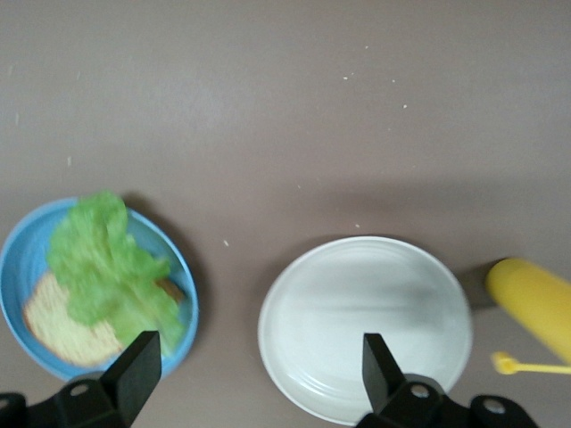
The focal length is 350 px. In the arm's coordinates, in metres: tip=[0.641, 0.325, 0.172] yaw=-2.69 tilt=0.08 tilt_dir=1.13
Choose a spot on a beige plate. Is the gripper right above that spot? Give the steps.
Beige plate: pixel (366, 325)
Spot straight below the gripper: (286, 247)
Offset right in the image ~ 0.078 m
Offset up in the image ~ -0.079 m
Image right, in the arm's axes = (cos(yaw), sin(yaw)) = (cos(-2.69), sin(-2.69)) = (-0.900, -0.436)
Image up, in the arm's axes = (-sin(yaw), cos(yaw)) = (0.436, -0.900)
Move = offset right * image right + offset up * image up = 0.078 * (-0.900, -0.436) + (-0.079) * (0.436, -0.900) = (-0.105, 0.037) m
New position = tip + move = (0.641, 0.325) + (-0.105, 0.037) = (0.536, 0.362) m
Distance to move = sqrt((-0.105)**2 + 0.037**2) = 0.111 m
Lined up (within 0.02 m)? 0.111 >= 0.02, so no
